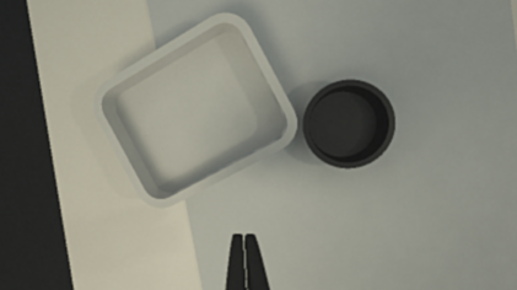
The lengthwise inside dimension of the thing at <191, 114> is 129mm.
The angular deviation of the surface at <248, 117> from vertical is 90°.
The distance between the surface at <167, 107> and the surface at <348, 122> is 156mm.
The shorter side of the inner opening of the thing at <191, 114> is 101mm.
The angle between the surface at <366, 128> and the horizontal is 0°.
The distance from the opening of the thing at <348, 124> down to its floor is 14mm.
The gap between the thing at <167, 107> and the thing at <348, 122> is 6mm.
